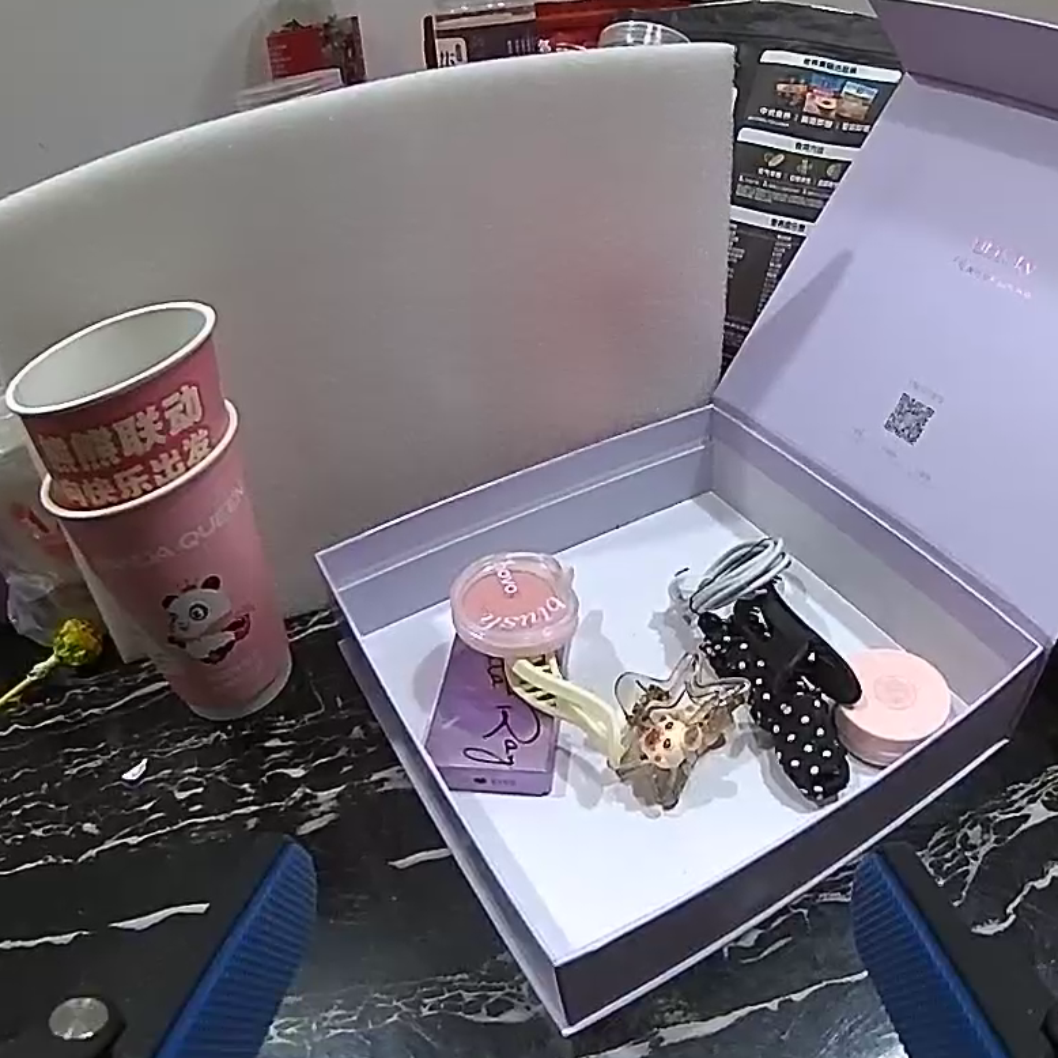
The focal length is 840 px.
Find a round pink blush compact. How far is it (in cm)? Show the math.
Position in the image: (514, 603)
Edges: (450, 608), (577, 602)
Size in the image = sqrt((577 - 450)^2 + (608 - 602)^2) = 127 px
Physical size: about 5.1 cm
Distance = focal length * physical size / size in the image = 840 * 5.1 / 127 = 33.7 cm
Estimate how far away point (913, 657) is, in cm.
33.7
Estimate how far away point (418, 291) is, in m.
0.334
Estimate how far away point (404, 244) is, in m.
0.317
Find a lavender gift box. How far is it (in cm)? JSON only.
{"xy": [968, 381], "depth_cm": 32.6}
